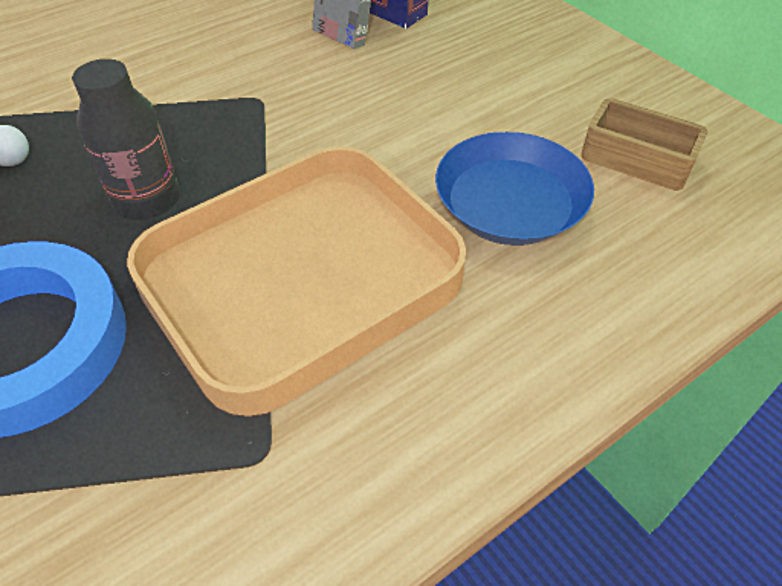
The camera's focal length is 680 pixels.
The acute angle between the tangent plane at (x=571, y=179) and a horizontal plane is 56°.
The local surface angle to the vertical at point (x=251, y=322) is 90°.
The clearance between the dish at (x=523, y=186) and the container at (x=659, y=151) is 0.9 inches.
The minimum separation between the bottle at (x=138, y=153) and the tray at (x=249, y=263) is 1.2 inches.
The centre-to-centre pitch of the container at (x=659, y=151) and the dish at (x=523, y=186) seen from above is 4.2 inches.
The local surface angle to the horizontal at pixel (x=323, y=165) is 90°.
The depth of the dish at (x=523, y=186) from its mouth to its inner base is 0.6 inches.
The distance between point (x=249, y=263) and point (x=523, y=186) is 7.5 inches.
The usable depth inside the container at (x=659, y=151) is 0.9 inches.
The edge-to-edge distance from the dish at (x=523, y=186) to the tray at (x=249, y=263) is 0.5 inches.
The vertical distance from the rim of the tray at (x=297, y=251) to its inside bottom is 0.8 inches.
